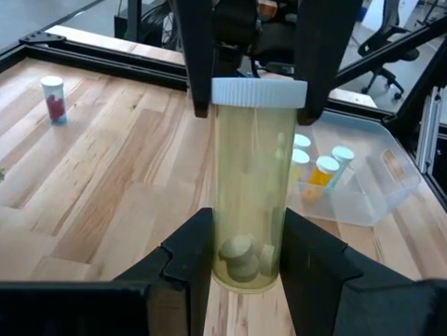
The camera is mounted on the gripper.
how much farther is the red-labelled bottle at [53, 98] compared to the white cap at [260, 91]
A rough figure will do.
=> 322mm
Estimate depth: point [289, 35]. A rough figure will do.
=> 498mm
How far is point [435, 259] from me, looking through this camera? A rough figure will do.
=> 367mm
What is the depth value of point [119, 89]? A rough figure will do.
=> 527mm
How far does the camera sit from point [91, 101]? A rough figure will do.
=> 484mm
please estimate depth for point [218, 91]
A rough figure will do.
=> 81mm
